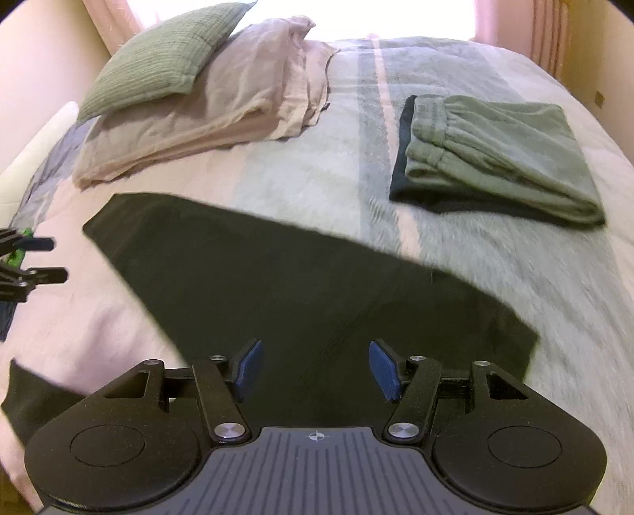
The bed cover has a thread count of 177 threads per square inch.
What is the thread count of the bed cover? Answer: 177 threads per square inch
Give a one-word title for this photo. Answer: Laundry
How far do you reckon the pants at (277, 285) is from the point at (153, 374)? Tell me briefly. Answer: The Euclidean distance from the pants at (277, 285) to the point at (153, 374) measures 0.261m.
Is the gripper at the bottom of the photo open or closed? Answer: It is open.
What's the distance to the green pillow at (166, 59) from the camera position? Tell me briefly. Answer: The range from the camera to the green pillow at (166, 59) is 0.439m.
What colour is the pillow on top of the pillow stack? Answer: The top pillow is green.
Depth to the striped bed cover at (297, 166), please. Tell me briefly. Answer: Looking through the camera, the striped bed cover at (297, 166) is about 0.460m away.
